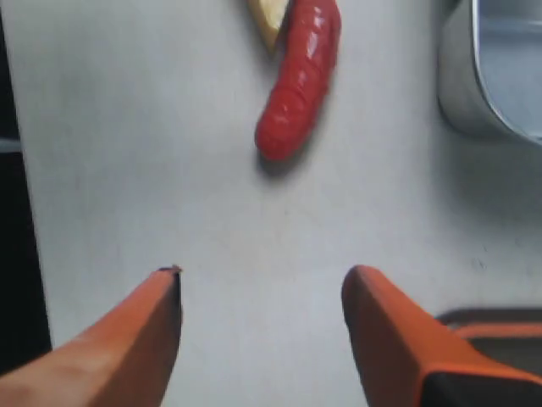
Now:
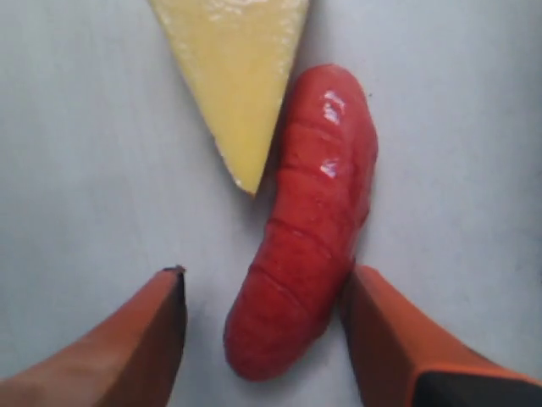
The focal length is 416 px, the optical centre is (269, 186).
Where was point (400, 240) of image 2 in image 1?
[352, 94]
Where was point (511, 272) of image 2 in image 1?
[412, 115]
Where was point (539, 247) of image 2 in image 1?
[426, 101]
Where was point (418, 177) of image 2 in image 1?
[363, 59]
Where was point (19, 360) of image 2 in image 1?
[108, 162]
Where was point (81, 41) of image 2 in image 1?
out of view
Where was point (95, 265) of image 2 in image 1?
[167, 101]
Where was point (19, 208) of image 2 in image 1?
[121, 62]
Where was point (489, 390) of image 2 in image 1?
on the gripper
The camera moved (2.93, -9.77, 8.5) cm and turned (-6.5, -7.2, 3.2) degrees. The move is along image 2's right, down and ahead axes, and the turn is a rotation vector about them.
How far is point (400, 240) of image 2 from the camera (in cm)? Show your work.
In image 1: (352, 94)
Lens distortion: small
Corrected for the turn = (352, 94) rotated by (6.5, 7.2, -3.2) degrees = (405, 32)
Parallax in y = 32 − 240 = -208 px
Pixels from centre = 32 − 186 = -154 px
Depth = (focal length × move down − pixels from centre × move ahead) ÷ parallax = (416 × (-9.77) − (-154) × 8.5) ÷ (-208) = (-4064.32 − (-1309)) ÷ (-208) = -2755.32 ÷ (-208) = 13.2 cm
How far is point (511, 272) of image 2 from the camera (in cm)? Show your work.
In image 1: (412, 115)
Lens distortion: small
Corrected for the turn = (412, 115) rotated by (6.5, 7.2, -3.2) degrees = (473, 50)
Parallax in y = 50 − 272 = -222 px
Pixels from centre = 50 − 186 = -136 px
Depth = (focal length × move down − pixels from centre × move ahead) ÷ parallax = (416 × (-9.77) − (-136) × 8.5) ÷ (-222) = (-4064.32 − (-1156)) ÷ (-222) = -2908.32 ÷ (-222) = 13.1 cm
